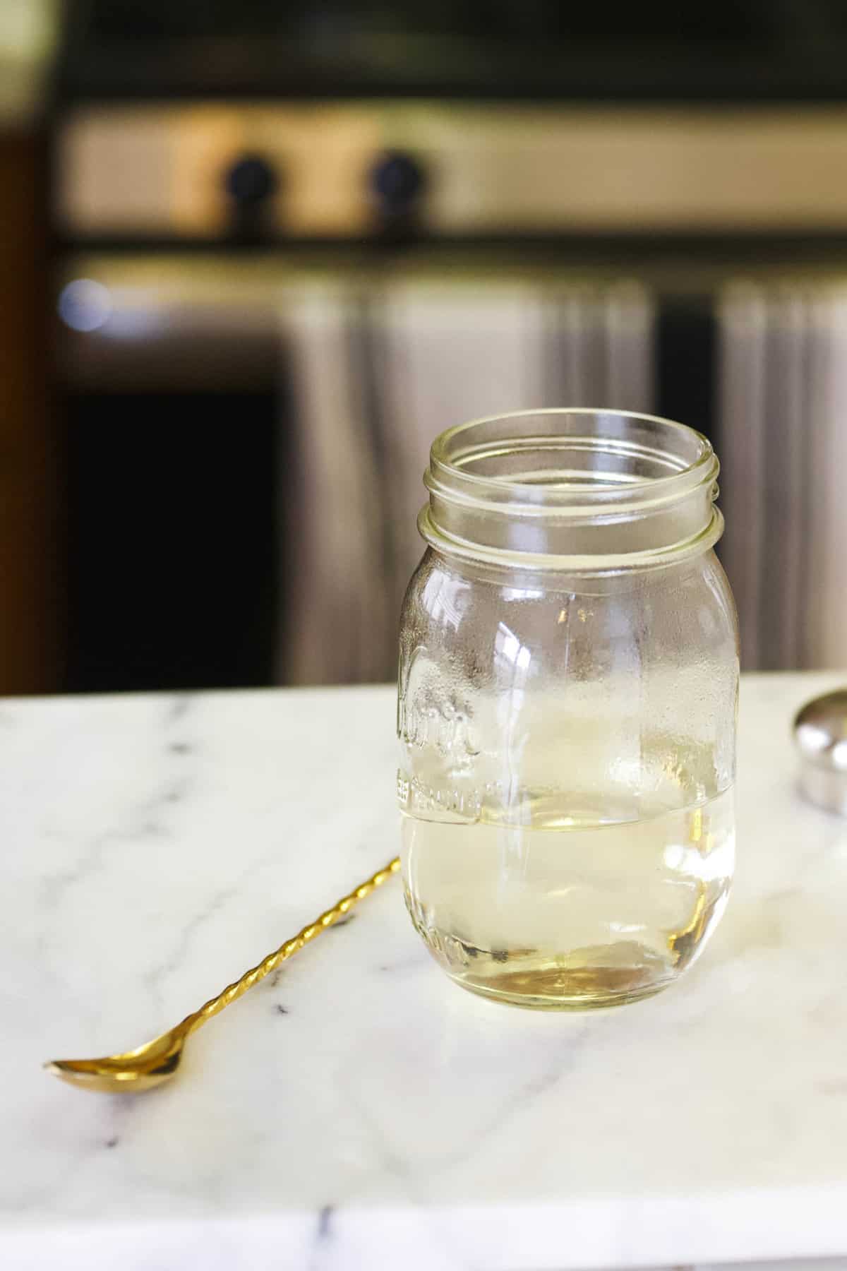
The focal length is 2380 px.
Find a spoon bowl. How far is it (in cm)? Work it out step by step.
Pixel: (125, 1067)
Endpoints: (49, 1072), (182, 1055)
Span in pixels = sqrt((182 - 49)**2 + (1072 - 1055)**2) = 134 px
True span ~ 3.1 cm
Distance from the camera = focal length * true span / span in pixels = 2380 * 3.1 / 134 = 55.1 cm
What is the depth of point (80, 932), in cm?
61.5
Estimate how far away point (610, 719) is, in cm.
57.9
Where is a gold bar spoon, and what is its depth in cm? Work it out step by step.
Pixel: (174, 1040)
Endpoints: (82, 1088), (398, 867)
Span in pixels = sqrt((398 - 82)**2 + (1088 - 867)**2) = 386 px
True span ~ 8.9 cm
Distance from the camera = focal length * true span / span in pixels = 2380 * 8.9 / 386 = 54.9 cm
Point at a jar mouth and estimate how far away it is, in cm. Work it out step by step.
Pixel: (572, 489)
Endpoints: (427, 487), (716, 489)
Span in pixels = sqrt((716 - 427)**2 + (489 - 487)**2) = 289 px
True span ~ 6.9 cm
Distance from the camera = focal length * true span / span in pixels = 2380 * 6.9 / 289 = 56.8 cm
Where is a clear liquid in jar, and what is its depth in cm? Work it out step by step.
Pixel: (568, 899)
Endpoints: (411, 909), (728, 889)
Span in pixels = sqrt((728 - 411)**2 + (909 - 889)**2) = 318 px
True span ~ 7.7 cm
Distance from the camera = focal length * true span / span in pixels = 2380 * 7.7 / 318 = 57.6 cm
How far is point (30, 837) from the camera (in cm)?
66.7
